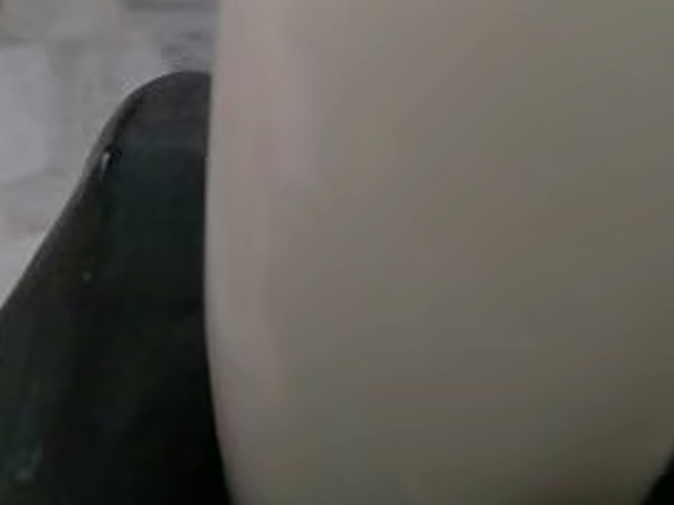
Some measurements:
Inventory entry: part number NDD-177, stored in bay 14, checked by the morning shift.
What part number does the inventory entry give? NDD-177
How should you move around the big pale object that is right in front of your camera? Move slowly and gently so you don't bump it or knock it over.
I'm checking: point column 389, row 33 further than 3 inches from the camera? no
Tell me if the point at column 575, row 21 is beyond 5 inches from the camera. no
Tell me the distance from the viewpoint to point column 414, row 254. 2.8 inches
How far away does point column 374, row 155 sit from the point where this was shot? 2.6 inches
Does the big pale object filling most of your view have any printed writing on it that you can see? No, no writing can be seen on the part in view.
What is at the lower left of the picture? A dark, nearly black shape with a rounded top
